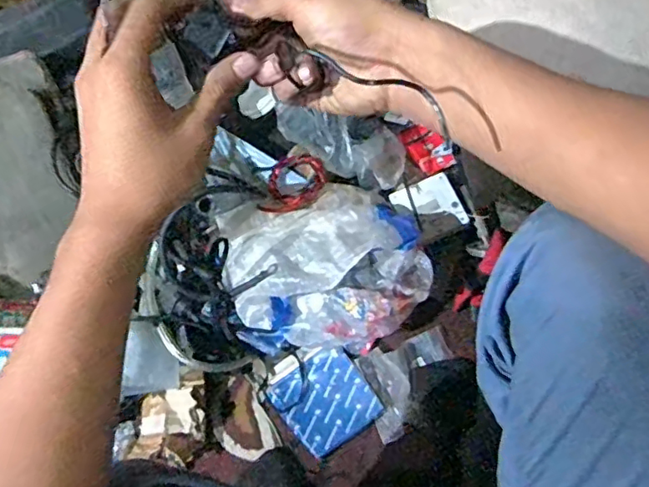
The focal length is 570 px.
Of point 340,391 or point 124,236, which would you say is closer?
point 124,236

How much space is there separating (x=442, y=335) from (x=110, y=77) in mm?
577

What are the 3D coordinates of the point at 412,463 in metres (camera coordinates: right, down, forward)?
(0.112, 0.281, 0.728)

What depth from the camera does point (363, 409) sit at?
2.394 ft

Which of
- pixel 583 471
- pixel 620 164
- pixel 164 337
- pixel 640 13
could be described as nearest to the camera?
pixel 620 164

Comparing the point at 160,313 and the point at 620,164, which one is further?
the point at 160,313

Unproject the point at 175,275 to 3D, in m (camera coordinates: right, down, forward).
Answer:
(-0.181, 0.039, 0.702)

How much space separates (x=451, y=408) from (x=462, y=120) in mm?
495

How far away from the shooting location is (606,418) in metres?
0.379

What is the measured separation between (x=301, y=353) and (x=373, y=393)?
0.106 m

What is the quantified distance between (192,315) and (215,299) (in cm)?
3.7

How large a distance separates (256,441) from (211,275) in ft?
0.727

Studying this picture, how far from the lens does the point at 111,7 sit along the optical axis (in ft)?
1.075

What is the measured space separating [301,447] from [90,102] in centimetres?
54.3

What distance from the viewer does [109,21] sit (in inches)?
12.85

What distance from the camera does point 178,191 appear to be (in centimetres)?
32.8

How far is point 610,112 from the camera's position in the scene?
314 mm

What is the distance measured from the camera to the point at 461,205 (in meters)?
0.775

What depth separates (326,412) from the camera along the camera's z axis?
2.390ft

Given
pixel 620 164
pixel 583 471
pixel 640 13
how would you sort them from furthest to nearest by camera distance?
pixel 640 13 > pixel 583 471 > pixel 620 164

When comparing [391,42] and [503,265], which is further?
[503,265]

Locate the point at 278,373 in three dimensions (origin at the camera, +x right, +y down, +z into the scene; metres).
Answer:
(-0.060, 0.171, 0.753)

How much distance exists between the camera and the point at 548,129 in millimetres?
319
